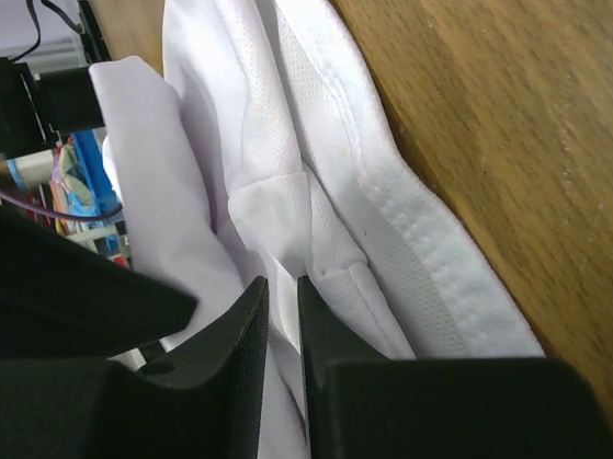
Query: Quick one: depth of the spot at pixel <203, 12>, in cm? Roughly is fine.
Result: About 15 centimetres.
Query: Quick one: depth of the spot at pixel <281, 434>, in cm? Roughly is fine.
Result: About 16 centimetres.
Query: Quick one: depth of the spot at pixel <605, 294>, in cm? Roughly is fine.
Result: About 6 centimetres.
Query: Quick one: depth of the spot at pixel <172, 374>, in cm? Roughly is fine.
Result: About 7 centimetres.
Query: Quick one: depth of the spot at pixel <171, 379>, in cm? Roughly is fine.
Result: About 7 centimetres.
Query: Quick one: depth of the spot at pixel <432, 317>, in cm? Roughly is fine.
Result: About 10 centimetres.
